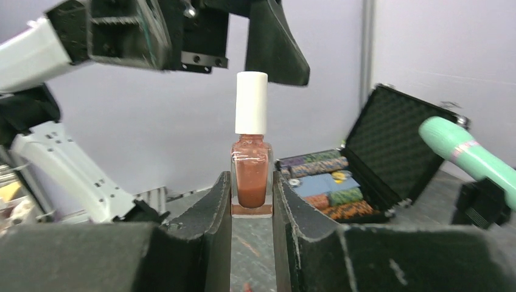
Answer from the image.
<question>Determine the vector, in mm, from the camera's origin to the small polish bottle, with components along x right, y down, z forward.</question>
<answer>[-2, 2, 122]</answer>
